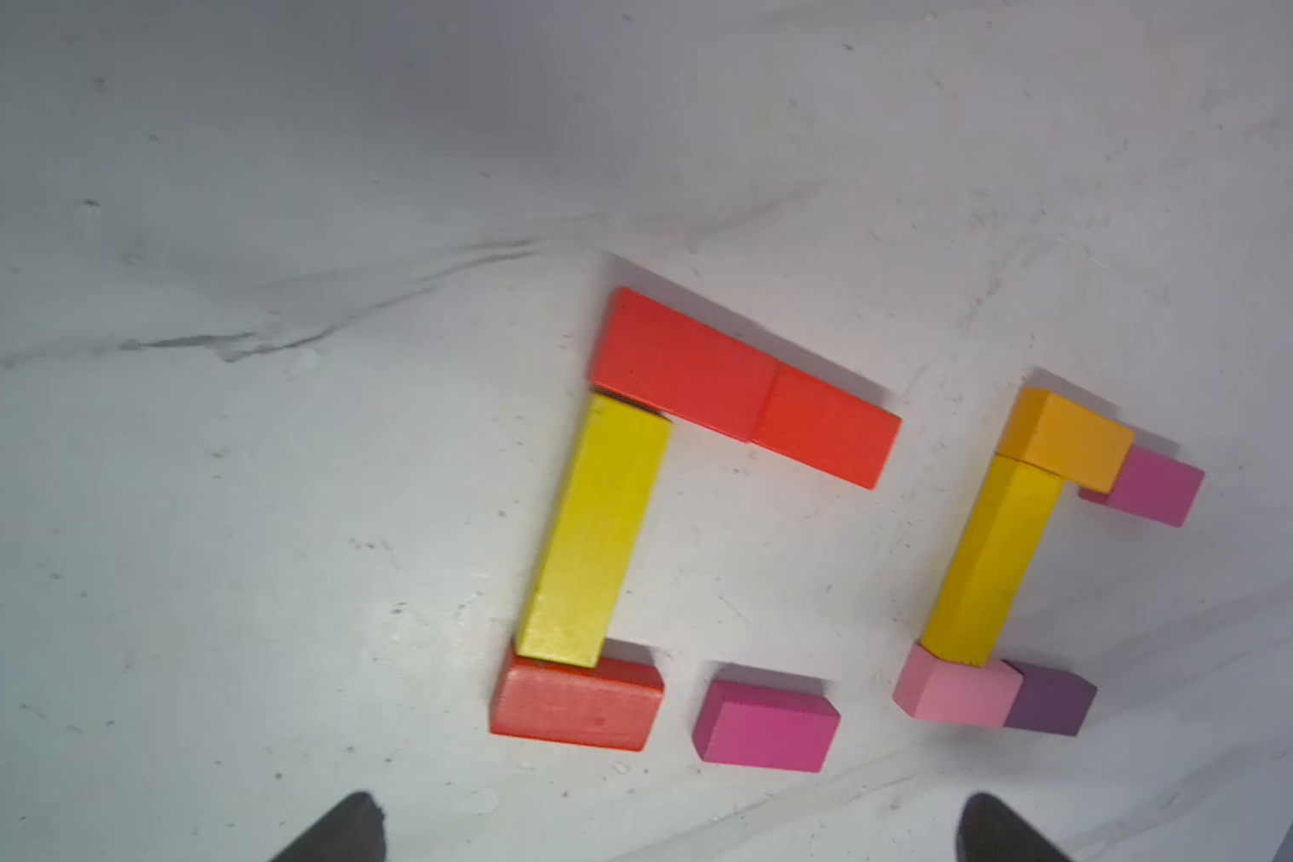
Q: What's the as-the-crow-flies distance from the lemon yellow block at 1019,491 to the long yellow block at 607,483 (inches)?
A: 7.2 in.
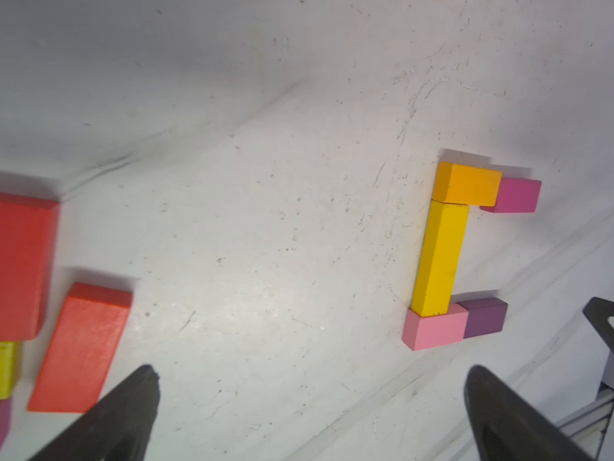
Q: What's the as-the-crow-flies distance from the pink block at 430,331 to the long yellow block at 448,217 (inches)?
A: 3.7 in.
